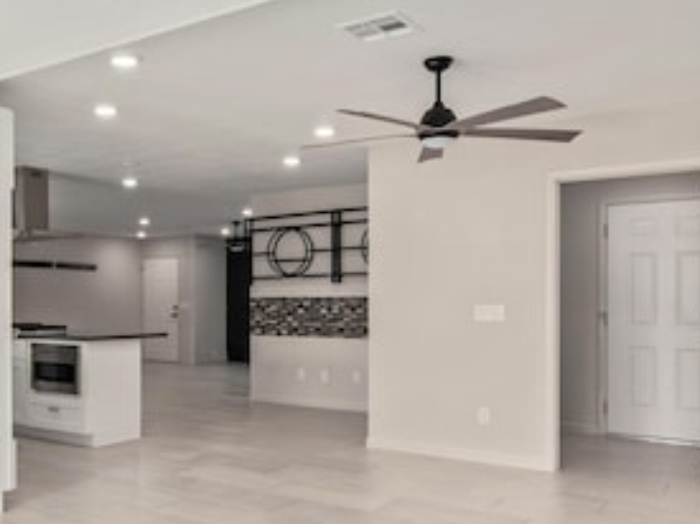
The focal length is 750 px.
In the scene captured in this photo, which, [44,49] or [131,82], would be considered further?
[131,82]

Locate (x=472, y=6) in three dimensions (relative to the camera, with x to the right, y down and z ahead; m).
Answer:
(0.48, -1.06, 3.33)

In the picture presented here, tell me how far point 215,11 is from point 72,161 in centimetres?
448

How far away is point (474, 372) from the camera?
5848 millimetres

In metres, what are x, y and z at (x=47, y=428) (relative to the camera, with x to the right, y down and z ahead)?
(-2.66, 1.46, 6.17)

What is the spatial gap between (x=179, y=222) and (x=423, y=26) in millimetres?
8484

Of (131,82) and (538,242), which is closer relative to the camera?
(131,82)

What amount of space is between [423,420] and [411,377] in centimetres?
35

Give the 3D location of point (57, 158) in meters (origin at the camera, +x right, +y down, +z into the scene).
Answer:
(-2.60, -0.91, 6.35)

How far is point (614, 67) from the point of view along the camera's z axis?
433 centimetres

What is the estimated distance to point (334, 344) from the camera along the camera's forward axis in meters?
8.49

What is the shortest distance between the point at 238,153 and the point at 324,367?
3057mm

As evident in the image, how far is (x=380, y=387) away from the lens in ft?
20.4

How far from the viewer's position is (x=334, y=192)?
8.59 metres

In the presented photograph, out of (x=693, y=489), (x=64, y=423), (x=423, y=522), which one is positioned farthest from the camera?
(x=64, y=423)

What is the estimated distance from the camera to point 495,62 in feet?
13.5

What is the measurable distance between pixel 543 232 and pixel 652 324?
5.83 ft

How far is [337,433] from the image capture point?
6.84 meters

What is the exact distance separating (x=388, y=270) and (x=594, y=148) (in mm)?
1729

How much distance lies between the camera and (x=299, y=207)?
8.79 metres

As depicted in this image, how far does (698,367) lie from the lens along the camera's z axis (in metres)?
6.64

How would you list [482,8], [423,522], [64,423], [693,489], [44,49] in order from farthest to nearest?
1. [64,423]
2. [693,489]
3. [423,522]
4. [482,8]
5. [44,49]

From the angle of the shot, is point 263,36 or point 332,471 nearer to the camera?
point 263,36
